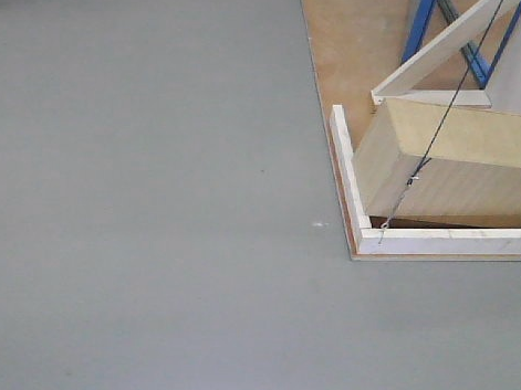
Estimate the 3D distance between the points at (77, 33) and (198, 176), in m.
0.931
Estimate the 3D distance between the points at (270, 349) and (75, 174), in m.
0.836
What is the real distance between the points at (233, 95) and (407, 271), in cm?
89.8
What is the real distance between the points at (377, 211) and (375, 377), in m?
0.451
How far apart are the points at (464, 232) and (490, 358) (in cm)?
33.8
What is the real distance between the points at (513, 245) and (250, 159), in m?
0.803
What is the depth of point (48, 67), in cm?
211.9
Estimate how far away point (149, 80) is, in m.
2.036
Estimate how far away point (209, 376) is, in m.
1.323
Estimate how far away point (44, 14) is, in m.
2.382
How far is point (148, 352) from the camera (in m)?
1.352
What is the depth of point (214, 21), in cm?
238.0
